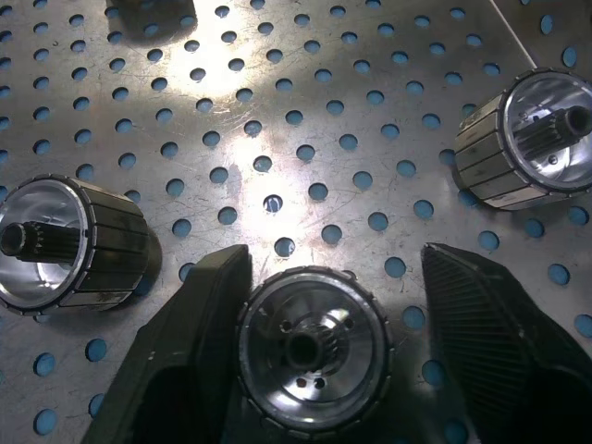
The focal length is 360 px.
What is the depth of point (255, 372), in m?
0.09
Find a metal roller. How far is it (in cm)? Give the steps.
Position in the image: (524, 143)
Edges: (523, 74), (523, 207)
Apparent span = 207 - 74 = 133 px
Physical span ≈ 3.8 cm
Distance from the camera = focal length · physical span / apparent span = 360 · 3.8 / 133 = 10.3 cm
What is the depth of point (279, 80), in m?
0.14
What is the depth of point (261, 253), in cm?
11.5
